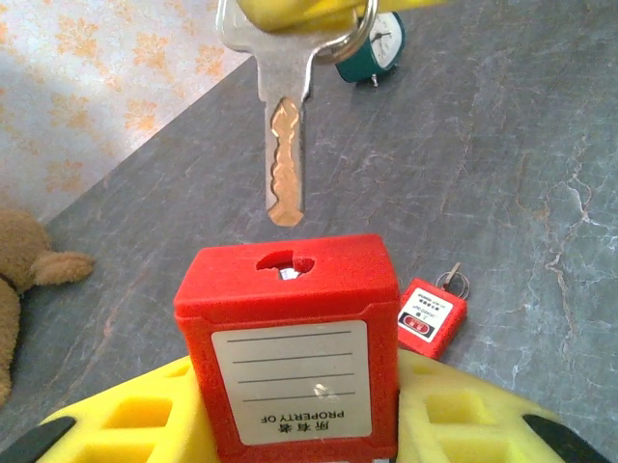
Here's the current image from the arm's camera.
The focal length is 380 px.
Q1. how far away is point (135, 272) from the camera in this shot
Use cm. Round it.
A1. 41

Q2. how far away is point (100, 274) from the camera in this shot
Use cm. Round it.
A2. 43

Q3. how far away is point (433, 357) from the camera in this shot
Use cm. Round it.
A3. 23

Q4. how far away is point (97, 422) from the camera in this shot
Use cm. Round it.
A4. 6

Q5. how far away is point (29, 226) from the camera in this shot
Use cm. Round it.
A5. 45

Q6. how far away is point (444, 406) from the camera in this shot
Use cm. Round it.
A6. 7

